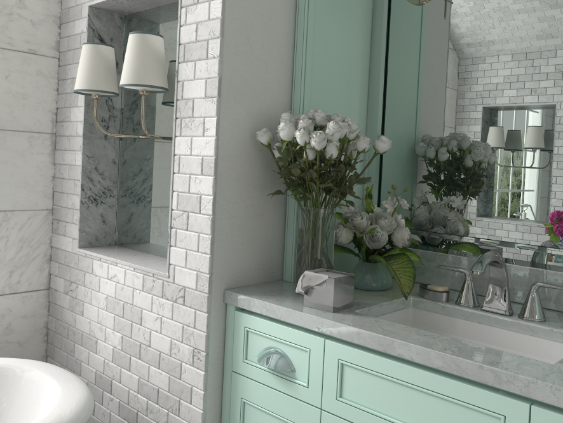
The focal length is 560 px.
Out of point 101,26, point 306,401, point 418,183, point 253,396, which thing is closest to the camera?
point 306,401

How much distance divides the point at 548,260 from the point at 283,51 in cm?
120

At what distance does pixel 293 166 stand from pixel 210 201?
0.31m

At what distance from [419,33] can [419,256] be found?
900mm

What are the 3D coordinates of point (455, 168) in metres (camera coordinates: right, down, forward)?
(0.67, -0.17, 2.15)

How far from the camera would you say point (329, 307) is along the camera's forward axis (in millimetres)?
1755

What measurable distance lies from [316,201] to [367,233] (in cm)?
24

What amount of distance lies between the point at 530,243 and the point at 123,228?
1.76 m

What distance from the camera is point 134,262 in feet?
7.56

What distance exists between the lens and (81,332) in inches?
101

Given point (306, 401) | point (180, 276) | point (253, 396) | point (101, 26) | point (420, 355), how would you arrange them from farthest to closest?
point (101, 26) → point (180, 276) → point (253, 396) → point (306, 401) → point (420, 355)

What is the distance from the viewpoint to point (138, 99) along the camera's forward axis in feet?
8.39

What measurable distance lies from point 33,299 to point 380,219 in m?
1.73

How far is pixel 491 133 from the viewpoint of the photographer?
6.70 ft

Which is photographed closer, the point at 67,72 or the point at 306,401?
the point at 306,401

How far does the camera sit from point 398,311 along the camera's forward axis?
6.49ft

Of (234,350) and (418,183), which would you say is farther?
(418,183)

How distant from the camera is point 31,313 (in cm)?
275

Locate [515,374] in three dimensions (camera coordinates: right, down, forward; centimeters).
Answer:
(53, 37, 129)

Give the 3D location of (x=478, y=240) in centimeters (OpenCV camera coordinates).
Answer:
(73, 11, 208)

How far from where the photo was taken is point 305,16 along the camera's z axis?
2078 mm

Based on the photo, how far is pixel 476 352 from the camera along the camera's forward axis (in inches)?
56.4
